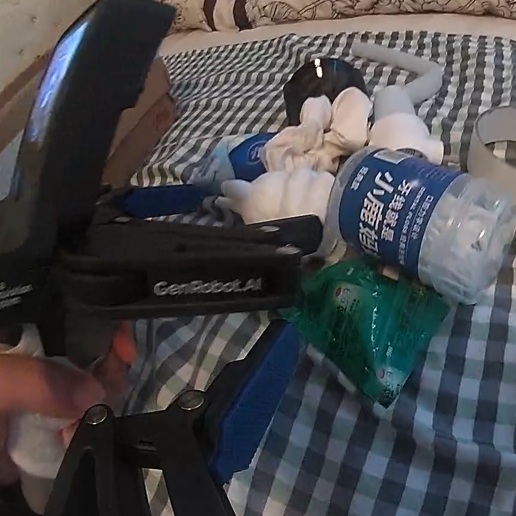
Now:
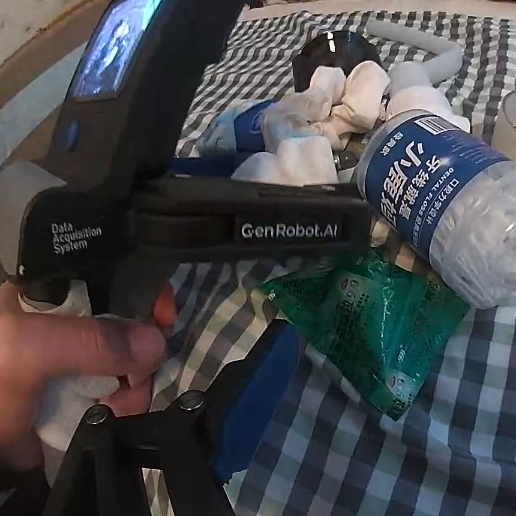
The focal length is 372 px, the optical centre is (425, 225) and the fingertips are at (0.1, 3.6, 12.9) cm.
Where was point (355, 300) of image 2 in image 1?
[347, 305]
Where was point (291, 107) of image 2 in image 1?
[289, 141]
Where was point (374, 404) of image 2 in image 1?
[367, 393]
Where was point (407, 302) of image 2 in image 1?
[393, 306]
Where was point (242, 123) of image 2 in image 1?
[237, 156]
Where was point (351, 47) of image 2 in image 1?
[336, 73]
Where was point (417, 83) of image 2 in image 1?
[396, 110]
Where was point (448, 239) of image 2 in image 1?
[431, 251]
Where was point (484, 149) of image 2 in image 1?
[446, 170]
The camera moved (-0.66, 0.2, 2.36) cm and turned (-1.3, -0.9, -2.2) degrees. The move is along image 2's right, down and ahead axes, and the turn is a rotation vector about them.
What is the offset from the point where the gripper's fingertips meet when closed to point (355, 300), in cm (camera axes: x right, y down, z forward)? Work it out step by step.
Same point in image 1: (347, 305)
Lens distortion: small
Corrected for the turn = (347, 305) rotated by (1.3, 0.9, 2.2) degrees = (351, 293)
Disparity in y = 293 − 300 = -7 px, too small to triangulate
Estimated depth ≈ 14.1 cm
Right of the camera ≈ -2.8 cm
Down from the camera ≈ 2.9 cm
From the fingertips = (right, down, depth) − fingertips = (-2.8, 2.9, 14.1) − (0.1, 3.6, 12.9) = (-2.9, -0.7, 1.2) cm
Between the fingers? maybe
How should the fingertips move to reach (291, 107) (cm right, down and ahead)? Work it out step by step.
Same point in image 1: (289, 141)
Lens distortion: too large to triangulate
Estimated depth ≈ 20.3 cm
Right of the camera ≈ -8.0 cm
Down from the camera ≈ -7.0 cm
From the fingertips = (right, down, depth) − fingertips = (-8.0, -7.0, 20.3) − (0.1, 3.6, 12.9) = (-8.1, -10.6, 7.4) cm
Between the fingers? no
